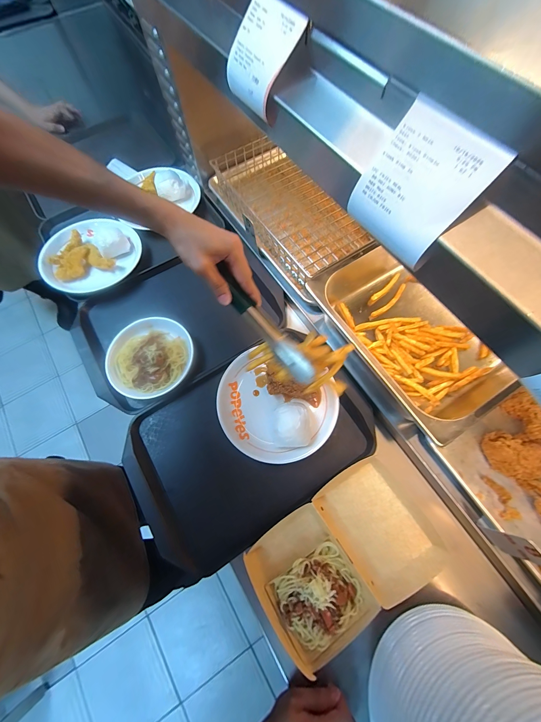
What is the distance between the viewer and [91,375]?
0.544 meters

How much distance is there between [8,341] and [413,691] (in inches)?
78.23

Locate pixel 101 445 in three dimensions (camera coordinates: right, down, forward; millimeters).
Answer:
(-797, 399, 1287)

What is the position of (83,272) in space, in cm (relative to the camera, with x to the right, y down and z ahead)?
(-42.5, -20.1, 62.2)

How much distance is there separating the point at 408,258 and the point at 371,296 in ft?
1.251

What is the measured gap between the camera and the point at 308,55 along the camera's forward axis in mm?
240

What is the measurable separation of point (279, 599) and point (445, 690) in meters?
0.213

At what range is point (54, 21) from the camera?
106.4 centimetres

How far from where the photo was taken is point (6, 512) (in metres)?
0.380

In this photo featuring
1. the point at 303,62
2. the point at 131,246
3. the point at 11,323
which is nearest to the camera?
the point at 303,62

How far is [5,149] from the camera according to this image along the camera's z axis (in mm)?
252

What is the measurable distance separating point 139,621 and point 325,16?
1638 millimetres

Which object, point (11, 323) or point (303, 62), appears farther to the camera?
point (11, 323)

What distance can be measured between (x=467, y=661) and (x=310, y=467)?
0.284 metres

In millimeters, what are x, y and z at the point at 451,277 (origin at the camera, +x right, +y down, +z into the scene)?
(132, -61, 199)

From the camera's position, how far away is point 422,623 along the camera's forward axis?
14.50 inches

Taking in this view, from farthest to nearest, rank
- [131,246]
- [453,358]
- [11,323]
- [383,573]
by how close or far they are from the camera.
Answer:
1. [11,323]
2. [131,246]
3. [453,358]
4. [383,573]

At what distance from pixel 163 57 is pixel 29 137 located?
42.7 centimetres

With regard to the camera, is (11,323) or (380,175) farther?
(11,323)

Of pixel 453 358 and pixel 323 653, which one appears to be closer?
pixel 323 653

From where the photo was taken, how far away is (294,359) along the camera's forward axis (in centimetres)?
37.0

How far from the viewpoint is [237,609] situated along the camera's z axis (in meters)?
1.048

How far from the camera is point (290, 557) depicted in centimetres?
43.8
